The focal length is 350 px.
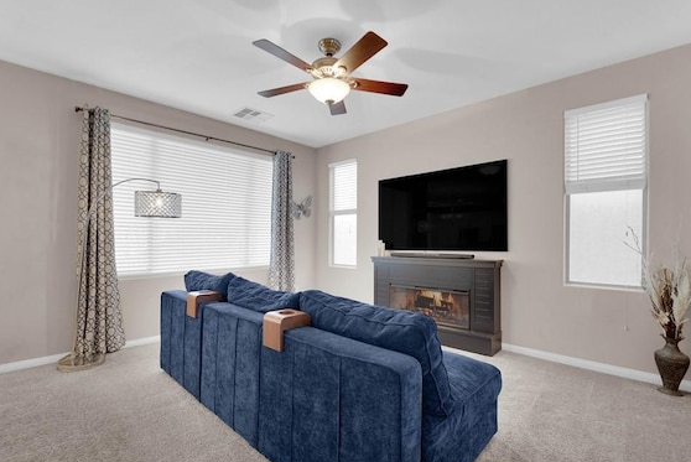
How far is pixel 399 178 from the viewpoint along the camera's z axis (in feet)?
15.5

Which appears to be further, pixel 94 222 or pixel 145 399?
pixel 94 222

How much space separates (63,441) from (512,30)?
4.05 meters

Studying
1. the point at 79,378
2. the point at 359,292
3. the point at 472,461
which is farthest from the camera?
the point at 359,292

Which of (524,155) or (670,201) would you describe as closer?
(670,201)

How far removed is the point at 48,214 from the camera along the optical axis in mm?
3443

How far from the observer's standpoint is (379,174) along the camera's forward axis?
5.02 meters

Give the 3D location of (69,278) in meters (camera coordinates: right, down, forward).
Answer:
(-2.76, 0.48, 3.56)

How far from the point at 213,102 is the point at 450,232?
316 cm

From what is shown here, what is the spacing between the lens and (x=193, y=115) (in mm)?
4483

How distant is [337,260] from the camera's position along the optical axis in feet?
18.6

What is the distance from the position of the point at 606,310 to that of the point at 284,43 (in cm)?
365

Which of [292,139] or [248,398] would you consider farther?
[292,139]

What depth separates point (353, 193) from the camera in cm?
547

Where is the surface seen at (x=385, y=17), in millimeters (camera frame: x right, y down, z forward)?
(292, -1517, 2539)

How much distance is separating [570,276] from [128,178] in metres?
4.80

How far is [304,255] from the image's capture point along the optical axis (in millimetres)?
5735

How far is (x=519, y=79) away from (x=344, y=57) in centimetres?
208

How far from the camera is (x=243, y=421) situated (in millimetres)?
2006

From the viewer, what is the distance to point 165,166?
4249 mm

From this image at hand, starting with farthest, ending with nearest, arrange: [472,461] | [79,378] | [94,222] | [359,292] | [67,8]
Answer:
[359,292], [94,222], [79,378], [67,8], [472,461]

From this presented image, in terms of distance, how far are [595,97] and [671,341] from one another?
2201mm

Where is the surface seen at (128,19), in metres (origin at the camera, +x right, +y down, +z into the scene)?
(-1.57, -1.53, 2.62)
